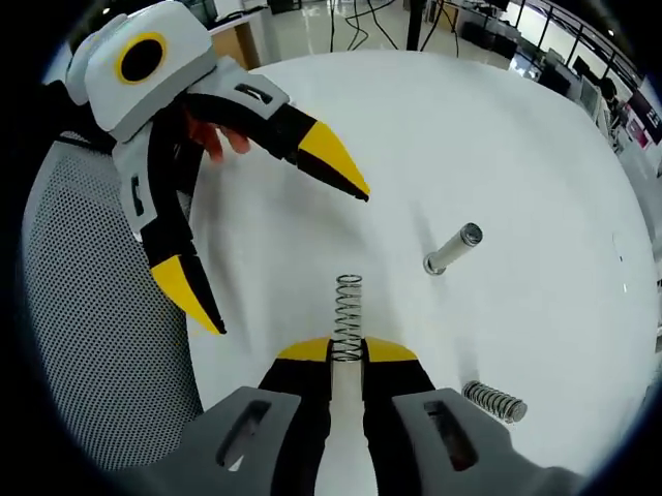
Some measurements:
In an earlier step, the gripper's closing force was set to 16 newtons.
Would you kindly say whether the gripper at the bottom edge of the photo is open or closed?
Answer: Its jaws are closed on the item between them.
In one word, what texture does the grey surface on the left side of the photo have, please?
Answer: Mesh
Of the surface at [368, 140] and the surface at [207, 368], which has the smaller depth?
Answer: surface at [207, 368]
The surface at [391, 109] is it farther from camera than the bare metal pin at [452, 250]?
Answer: yes
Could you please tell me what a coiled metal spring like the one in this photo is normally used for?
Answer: It is normally used to store energy and push back when it is compressed.
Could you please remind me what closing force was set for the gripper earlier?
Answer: The closing force was set to 16 newtons.
